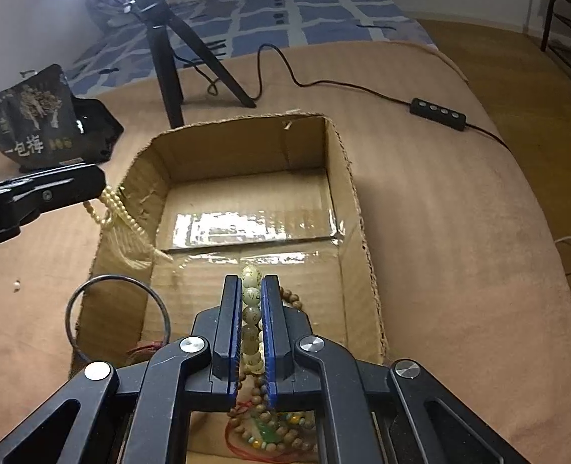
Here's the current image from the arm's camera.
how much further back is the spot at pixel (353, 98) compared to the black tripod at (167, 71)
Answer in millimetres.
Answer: 72
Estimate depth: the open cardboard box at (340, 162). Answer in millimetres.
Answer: 217
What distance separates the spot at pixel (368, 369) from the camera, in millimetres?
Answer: 74
